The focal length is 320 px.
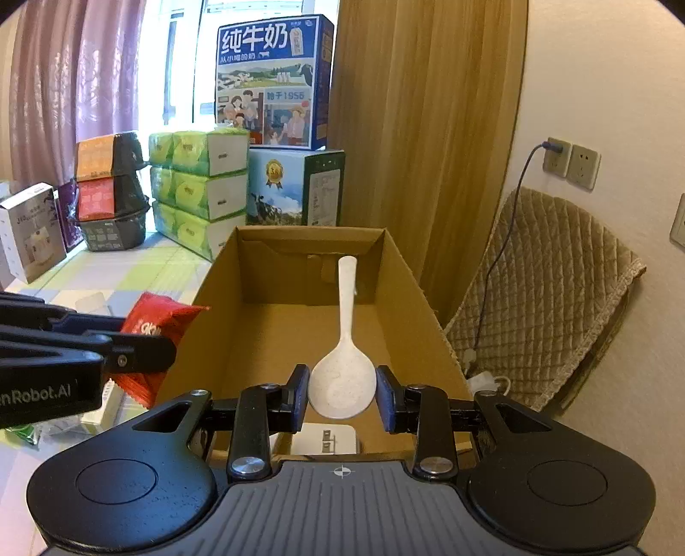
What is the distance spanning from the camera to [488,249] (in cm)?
75.7

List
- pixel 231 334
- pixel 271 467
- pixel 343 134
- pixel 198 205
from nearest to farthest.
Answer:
1. pixel 271 467
2. pixel 231 334
3. pixel 198 205
4. pixel 343 134

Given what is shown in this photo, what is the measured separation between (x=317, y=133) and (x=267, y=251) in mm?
280

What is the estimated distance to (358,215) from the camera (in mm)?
766

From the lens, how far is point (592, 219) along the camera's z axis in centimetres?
46.2

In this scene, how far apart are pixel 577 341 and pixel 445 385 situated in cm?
42.4

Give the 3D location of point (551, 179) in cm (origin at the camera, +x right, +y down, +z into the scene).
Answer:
(49.0, -27.2, 59.9)

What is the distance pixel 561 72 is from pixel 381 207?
58.8 cm

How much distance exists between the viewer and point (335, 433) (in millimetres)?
276

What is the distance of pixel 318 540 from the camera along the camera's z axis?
39 mm

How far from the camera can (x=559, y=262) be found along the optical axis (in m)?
0.538

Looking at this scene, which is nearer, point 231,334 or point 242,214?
point 231,334

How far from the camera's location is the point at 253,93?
514 millimetres

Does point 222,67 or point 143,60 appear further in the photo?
point 143,60

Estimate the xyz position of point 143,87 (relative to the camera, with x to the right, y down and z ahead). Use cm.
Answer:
(-94.4, -99.7, 107.2)

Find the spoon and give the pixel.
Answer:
[345,342]

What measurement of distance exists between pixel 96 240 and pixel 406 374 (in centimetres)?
69.7

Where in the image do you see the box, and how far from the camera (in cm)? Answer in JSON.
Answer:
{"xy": [403, 291], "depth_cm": 35.9}

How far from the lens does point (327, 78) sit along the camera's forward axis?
0.524 metres
